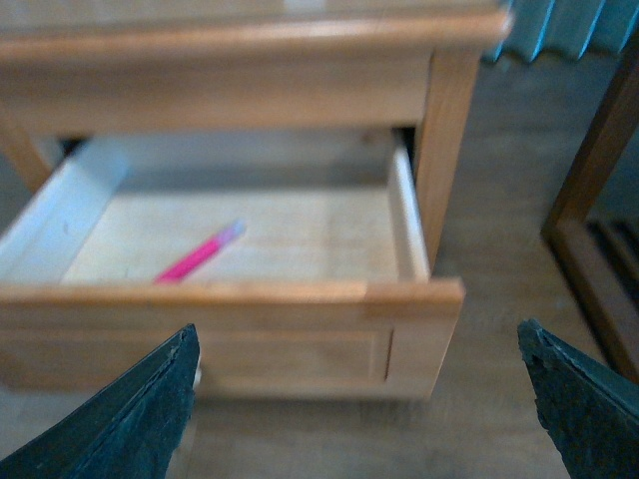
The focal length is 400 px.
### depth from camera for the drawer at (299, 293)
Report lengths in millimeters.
235 mm

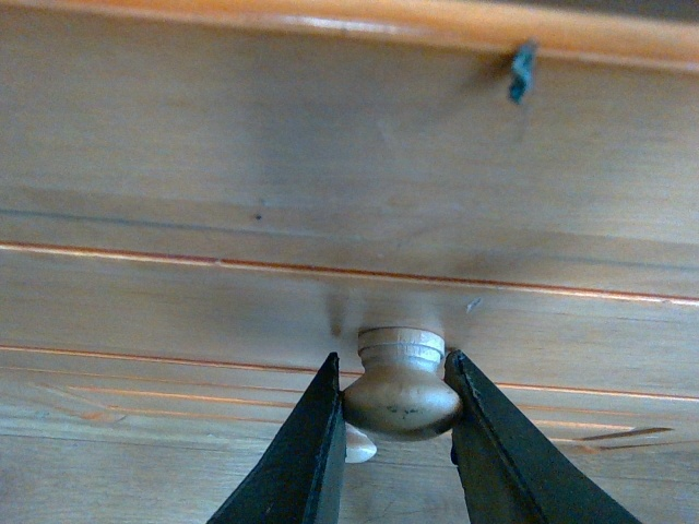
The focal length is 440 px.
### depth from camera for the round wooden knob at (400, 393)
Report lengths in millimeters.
77 mm

